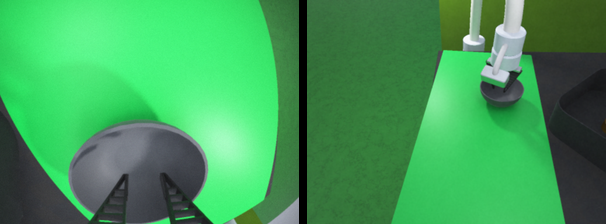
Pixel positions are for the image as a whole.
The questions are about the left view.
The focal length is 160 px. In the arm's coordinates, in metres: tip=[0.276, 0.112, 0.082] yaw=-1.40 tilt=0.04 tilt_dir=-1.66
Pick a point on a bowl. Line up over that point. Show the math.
Bowl: pixel (140, 165)
Spot straight below the gripper: (140, 152)
Gap right in the image ≈ 0.001 m
Gap up in the image ≈ -0.019 m
Image right, in the arm's axes = (cos(yaw), sin(yaw)) = (cos(-1.40), sin(-1.40)) = (0.170, -0.985)
Image up, in the arm's axes = (-sin(yaw), cos(yaw)) = (0.985, 0.170)
Move = gap right × image right + gap up × image up = 0.001 × (0.170, -0.985) + (-0.019) × (0.985, 0.170) = (-0.019, -0.004) m
Goal = tip + move = (0.276, 0.112) + (-0.019, -0.004) = (0.257, 0.108) m
Length of the move = √((-0.019)² + (-0.004)²) = 0.019 m
Lined up to begin with (within 0.02 m)? 0.019 < 0.02, so yes
